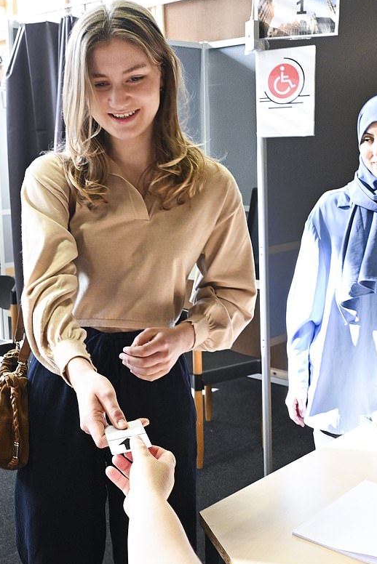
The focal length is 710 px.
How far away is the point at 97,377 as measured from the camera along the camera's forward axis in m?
1.29

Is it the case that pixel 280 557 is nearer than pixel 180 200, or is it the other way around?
pixel 280 557

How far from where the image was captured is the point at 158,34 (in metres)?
1.43

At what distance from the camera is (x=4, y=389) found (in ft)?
4.91

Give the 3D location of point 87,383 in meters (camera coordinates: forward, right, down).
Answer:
(1.27, -0.18, 0.18)

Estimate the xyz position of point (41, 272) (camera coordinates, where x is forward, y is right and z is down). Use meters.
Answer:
(1.38, -0.29, -0.02)

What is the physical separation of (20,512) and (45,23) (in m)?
2.29

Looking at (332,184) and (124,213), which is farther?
(332,184)

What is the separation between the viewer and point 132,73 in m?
1.39

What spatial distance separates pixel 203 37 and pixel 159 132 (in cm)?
281

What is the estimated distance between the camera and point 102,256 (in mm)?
1439

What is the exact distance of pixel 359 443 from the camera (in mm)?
1721

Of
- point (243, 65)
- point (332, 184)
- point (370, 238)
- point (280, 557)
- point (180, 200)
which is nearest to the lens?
point (280, 557)

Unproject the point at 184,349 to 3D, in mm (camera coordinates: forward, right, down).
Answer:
(1452, -8, 140)

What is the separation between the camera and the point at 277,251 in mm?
2400

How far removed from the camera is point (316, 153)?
7.86 ft

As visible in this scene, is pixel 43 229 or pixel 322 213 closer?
pixel 43 229

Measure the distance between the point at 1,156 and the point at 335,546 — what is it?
3813 millimetres

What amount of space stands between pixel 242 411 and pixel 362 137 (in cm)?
246

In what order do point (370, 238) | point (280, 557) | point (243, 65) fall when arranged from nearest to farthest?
point (280, 557)
point (370, 238)
point (243, 65)

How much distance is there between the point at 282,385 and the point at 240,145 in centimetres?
158

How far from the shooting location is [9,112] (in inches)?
125

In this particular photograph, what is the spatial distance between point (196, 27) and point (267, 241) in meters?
2.30
